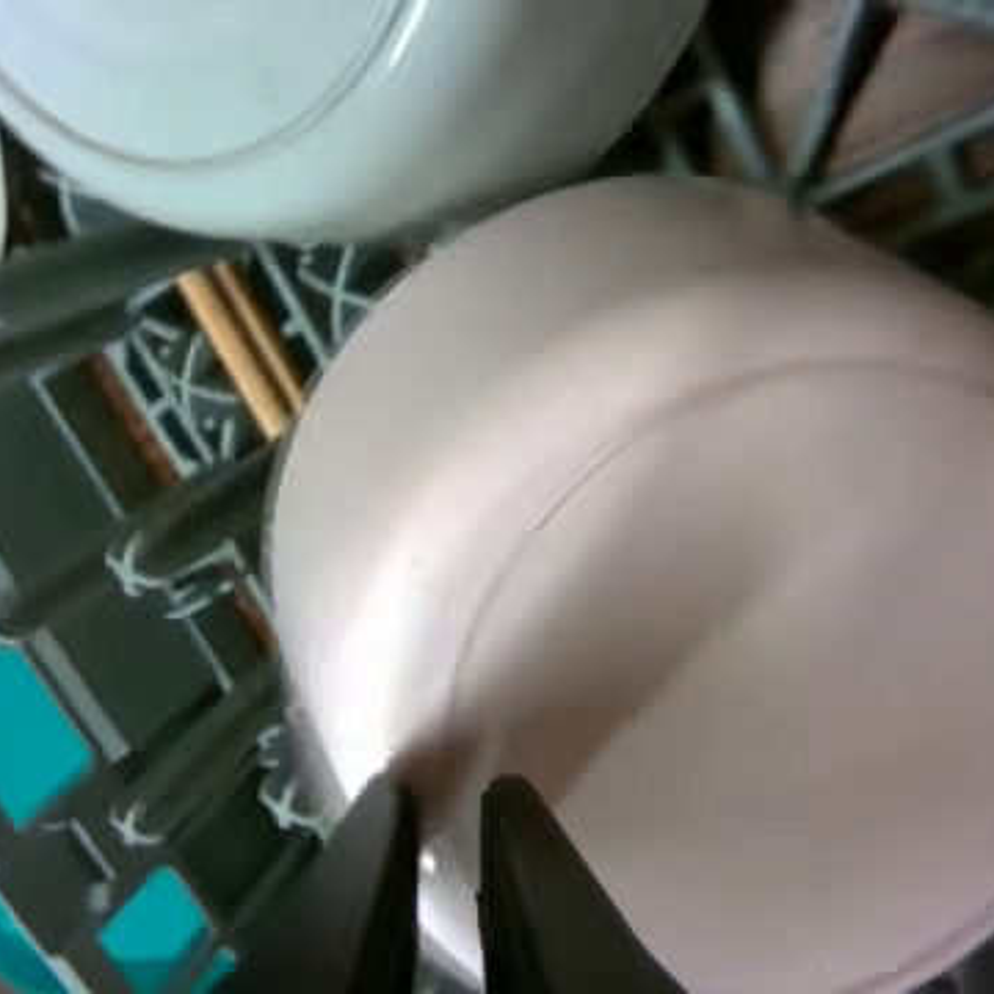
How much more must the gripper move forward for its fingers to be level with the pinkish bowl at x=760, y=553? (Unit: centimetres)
0.7 centimetres
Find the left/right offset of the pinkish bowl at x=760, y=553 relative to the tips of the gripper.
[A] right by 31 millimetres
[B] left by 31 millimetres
[A]
